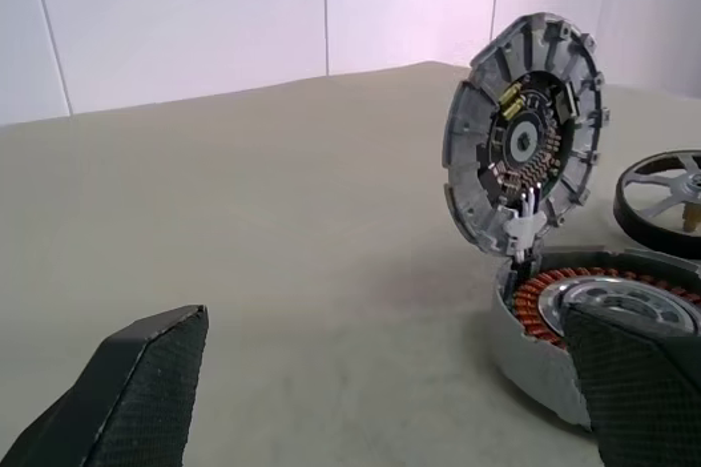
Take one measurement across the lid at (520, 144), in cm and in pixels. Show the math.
Actual span ≈ 7.7 cm
Edges: (490, 253), (557, 16)
Apparent span = sqrt((557 - 490)^2 + (253 - 16)^2) = 246 px
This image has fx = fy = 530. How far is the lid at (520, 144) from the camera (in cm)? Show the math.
Depth = focal length * actual span / apparent span = 530 * 7.7 / 246 = 16.6 cm
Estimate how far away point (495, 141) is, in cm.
17.1
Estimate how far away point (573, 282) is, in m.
0.19
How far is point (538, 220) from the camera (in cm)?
19.0
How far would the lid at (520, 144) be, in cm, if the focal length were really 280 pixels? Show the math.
Depth = focal length * actual span / apparent span = 280 * 7.7 / 246 = 8.8 cm
